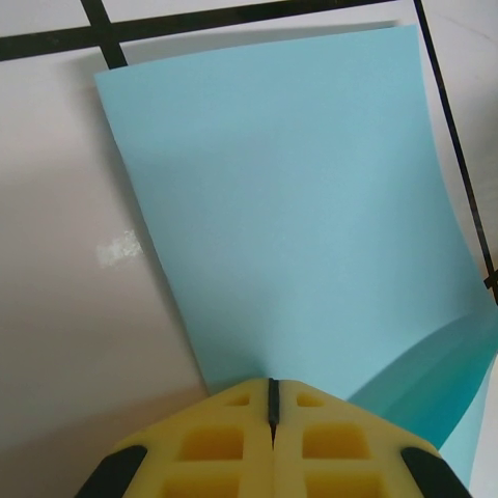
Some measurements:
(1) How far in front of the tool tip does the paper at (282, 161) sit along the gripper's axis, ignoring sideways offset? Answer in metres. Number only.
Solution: 0.03
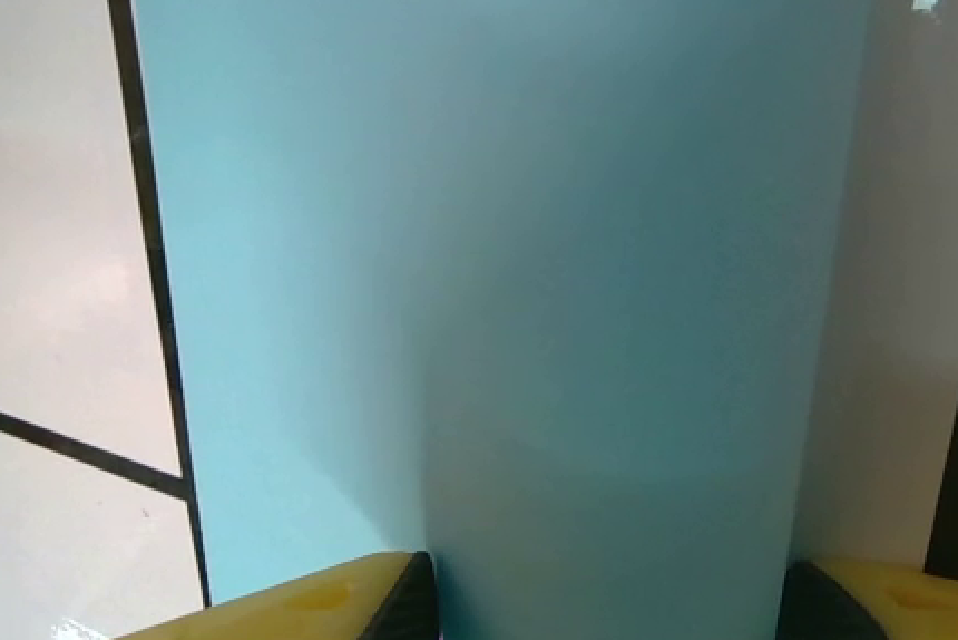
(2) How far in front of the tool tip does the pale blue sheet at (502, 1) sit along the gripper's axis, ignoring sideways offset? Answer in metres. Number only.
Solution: 0.01
